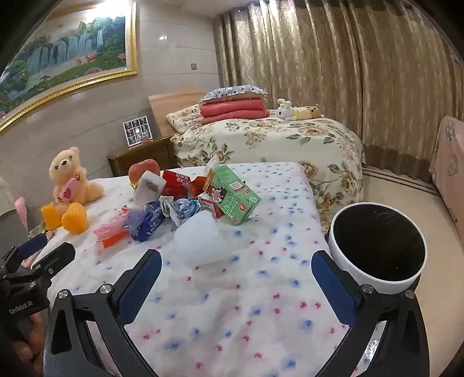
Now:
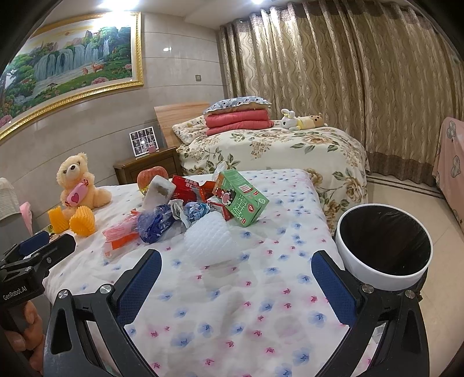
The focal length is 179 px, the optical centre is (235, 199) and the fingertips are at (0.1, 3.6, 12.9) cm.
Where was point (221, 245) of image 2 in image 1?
[211, 246]
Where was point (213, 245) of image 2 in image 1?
[203, 246]
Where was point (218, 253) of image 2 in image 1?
[208, 254]
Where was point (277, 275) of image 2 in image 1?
[268, 278]
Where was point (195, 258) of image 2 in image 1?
[185, 259]
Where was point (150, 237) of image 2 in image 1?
[141, 236]
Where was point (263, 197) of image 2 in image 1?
[254, 196]
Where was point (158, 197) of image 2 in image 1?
[148, 194]
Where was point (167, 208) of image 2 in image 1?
[157, 204]
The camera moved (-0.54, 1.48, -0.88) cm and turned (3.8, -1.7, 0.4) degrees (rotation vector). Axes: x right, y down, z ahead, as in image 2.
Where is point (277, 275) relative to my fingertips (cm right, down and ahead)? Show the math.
Match in image 1: (268, 278)
Lens distortion: small
Corrected for the turn = (268, 278) rotated by (-3.8, 1.7, -0.4) degrees = (275, 293)
Disparity in y = 293 - 275 = 18 px
Pixels from centre = 293 - 199 = 94 px
Depth = (focal length * move down - pixels from centre * move ahead) / disparity = (179 * 1.48 - 94 * (-0.88)) / 18 = (264.92 - (-82.72)) / 18 = 347.64 / 18 = 19.3 cm
Right of the camera ~ 5.0 cm
Down from the camera ~ 9.0 cm
From the fingertips = (right, down, depth) - fingertips = (5.0, 9.0, 19.3) - (0.1, 3.6, 12.9) = (4.9, 5.4, 6.4) cm
Between the fingers? no
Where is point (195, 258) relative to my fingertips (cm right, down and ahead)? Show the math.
Match in image 1: (185, 259)
Lens distortion: too large to triangulate
Depth ~ 20.2 cm
Right of the camera ~ -4.9 cm
Down from the camera ~ 7.1 cm
From the fingertips = (right, down, depth) - fingertips = (-4.9, 7.1, 20.2) - (0.1, 3.6, 12.9) = (-5.0, 3.5, 7.3) cm
Between the fingers? no
